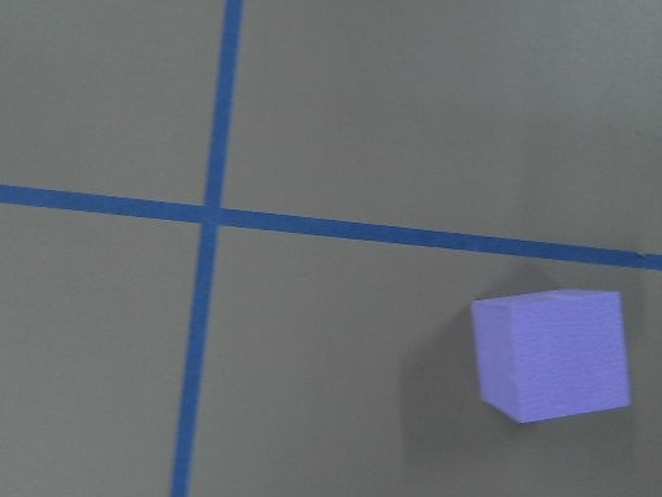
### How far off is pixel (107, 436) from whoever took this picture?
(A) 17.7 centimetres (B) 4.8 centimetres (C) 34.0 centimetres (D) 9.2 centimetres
(C) 34.0 centimetres

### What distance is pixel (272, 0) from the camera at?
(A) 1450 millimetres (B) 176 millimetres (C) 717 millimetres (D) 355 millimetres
(D) 355 millimetres

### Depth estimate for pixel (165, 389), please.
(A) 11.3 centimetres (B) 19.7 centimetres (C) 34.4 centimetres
(C) 34.4 centimetres

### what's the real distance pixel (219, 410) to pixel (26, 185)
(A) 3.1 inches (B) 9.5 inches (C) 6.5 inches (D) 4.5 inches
(C) 6.5 inches

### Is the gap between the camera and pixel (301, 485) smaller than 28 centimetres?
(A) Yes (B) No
(B) No

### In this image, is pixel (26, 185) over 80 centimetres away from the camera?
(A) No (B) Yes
(A) No

